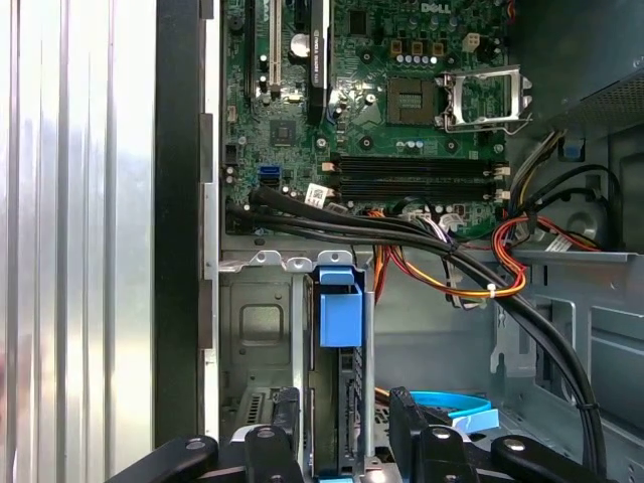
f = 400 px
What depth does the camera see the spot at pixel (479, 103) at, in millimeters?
Approximately 349 mm.
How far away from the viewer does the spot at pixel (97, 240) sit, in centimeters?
Approximately 33.8 cm.
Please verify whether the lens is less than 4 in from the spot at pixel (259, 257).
No.
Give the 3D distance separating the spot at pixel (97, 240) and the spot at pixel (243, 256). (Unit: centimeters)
Approximately 12.5 cm.
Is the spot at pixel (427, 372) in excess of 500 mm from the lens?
No.
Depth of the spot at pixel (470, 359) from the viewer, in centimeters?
Approximately 36.7 cm.
